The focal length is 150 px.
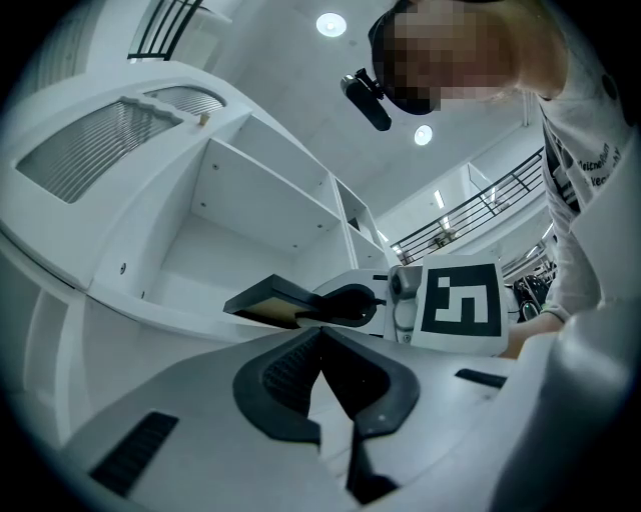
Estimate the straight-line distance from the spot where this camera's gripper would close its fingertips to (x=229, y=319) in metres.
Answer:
0.344

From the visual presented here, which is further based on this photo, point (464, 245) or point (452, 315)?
point (464, 245)

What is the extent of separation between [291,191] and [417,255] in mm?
4850

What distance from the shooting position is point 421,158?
2.988 metres

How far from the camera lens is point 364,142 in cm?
286.5

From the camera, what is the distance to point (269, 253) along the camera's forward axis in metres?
0.505

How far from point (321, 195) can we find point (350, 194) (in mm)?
170

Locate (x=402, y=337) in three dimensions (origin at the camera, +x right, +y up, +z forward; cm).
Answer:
(6.9, -7.1, 11.3)

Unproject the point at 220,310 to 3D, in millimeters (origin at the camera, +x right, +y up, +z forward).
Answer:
(-253, -138, 324)

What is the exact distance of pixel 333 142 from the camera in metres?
2.890

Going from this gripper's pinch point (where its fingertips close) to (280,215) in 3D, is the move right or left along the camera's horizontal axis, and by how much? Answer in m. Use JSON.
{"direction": "left", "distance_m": 0.125}

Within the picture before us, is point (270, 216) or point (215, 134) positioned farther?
point (270, 216)

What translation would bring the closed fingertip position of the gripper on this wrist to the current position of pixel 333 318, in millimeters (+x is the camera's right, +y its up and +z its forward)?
(3, -16, 48)

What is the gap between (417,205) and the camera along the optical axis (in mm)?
3777

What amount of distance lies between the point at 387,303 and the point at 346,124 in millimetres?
3726

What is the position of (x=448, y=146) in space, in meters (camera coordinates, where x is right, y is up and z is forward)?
(3.023, 2.628, 2.544)

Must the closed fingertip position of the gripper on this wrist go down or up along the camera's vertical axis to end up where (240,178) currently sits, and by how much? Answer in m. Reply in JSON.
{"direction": "up", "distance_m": 0.232}

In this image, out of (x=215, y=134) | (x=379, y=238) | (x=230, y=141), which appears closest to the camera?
(x=215, y=134)

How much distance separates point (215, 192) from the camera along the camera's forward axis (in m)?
0.323

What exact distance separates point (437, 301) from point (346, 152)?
3.850 m

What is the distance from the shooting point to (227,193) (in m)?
0.332

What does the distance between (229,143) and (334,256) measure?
0.496m

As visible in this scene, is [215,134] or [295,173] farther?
[295,173]

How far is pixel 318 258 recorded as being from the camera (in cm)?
47.0

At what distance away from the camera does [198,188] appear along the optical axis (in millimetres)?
304

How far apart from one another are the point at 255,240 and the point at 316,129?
339.0 centimetres

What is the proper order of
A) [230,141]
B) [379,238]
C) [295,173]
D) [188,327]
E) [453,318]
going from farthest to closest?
[379,238]
[295,173]
[230,141]
[188,327]
[453,318]
